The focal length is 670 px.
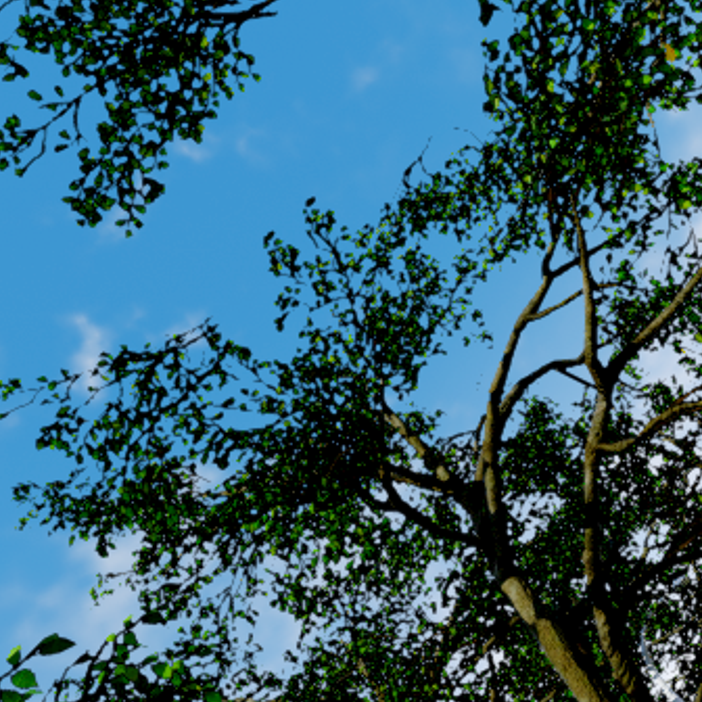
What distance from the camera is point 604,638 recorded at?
25.9 ft

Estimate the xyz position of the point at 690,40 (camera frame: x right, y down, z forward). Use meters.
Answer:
(3.33, -3.01, 6.07)

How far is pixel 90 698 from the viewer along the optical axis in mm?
2170

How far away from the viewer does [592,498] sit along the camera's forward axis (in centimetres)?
761

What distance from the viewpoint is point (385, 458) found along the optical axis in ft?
31.6

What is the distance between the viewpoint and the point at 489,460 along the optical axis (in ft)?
34.5

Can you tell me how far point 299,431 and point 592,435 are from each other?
3919 mm

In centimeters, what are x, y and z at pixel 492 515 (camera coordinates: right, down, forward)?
(223, 249, 1004)

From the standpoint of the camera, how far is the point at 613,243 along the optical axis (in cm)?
815

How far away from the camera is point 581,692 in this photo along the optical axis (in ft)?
26.8

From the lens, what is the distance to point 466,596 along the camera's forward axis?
1057cm

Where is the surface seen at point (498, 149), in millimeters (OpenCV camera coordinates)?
(2809, -3722, 12013)

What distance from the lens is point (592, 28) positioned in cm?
509
